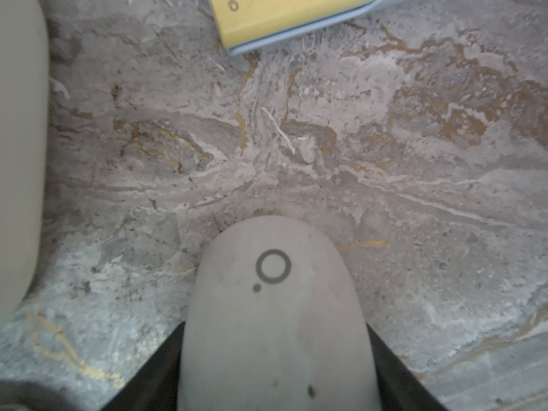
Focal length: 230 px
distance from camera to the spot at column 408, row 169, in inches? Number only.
4.3
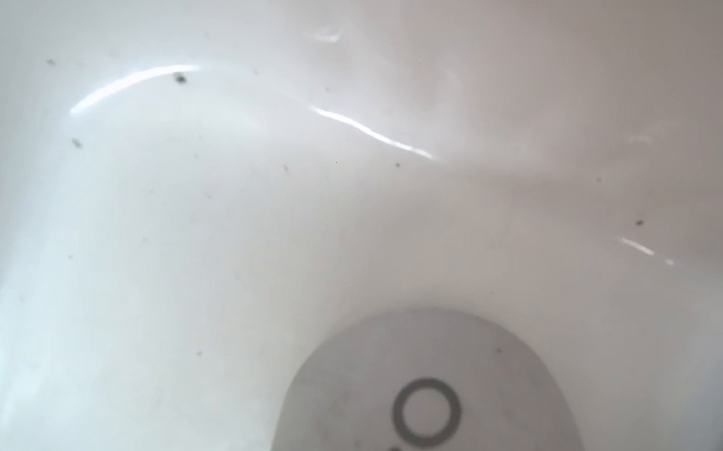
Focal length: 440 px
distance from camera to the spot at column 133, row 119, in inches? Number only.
3.7
